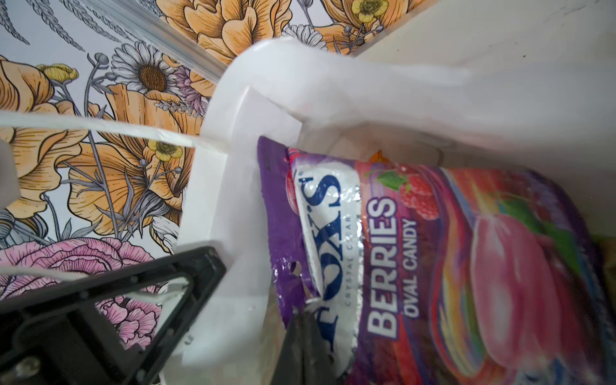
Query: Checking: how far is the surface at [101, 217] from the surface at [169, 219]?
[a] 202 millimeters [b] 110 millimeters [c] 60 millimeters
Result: b
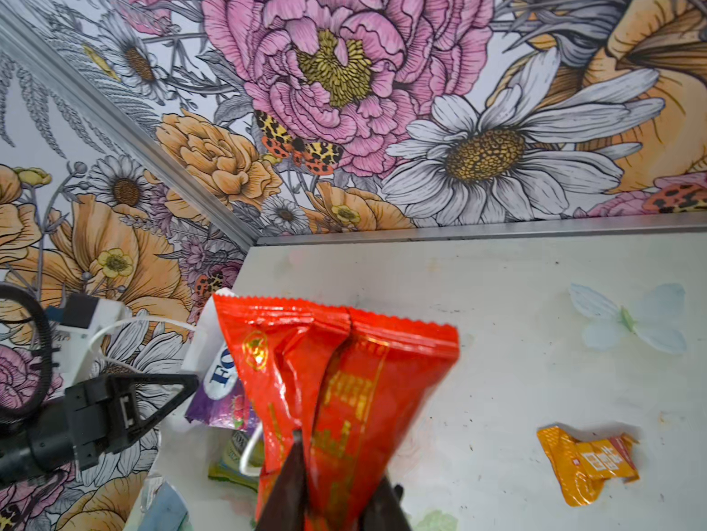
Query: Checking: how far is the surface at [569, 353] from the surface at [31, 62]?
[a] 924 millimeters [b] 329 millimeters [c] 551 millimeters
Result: a
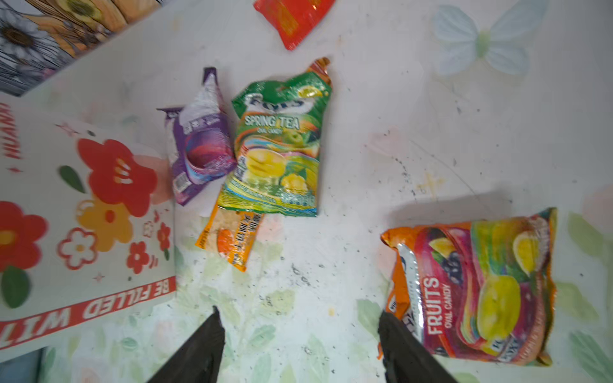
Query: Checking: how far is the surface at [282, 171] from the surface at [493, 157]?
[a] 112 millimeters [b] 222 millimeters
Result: b
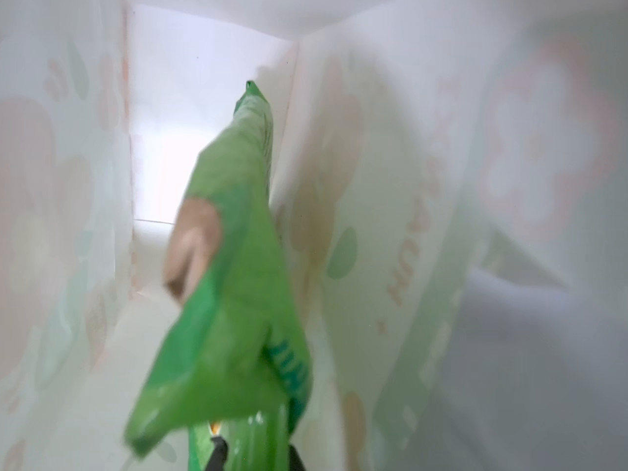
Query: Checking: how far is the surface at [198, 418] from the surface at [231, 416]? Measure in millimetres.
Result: 8 millimeters
